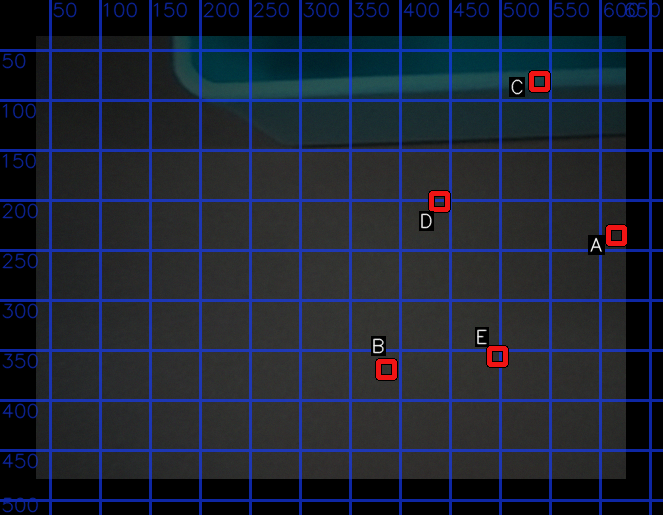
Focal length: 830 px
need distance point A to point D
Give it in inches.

2.0 in

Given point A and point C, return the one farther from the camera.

Point A

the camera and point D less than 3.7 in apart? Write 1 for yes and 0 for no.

0

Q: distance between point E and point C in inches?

3.4 in

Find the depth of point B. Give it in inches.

8.9 in

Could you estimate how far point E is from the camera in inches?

8.8 in

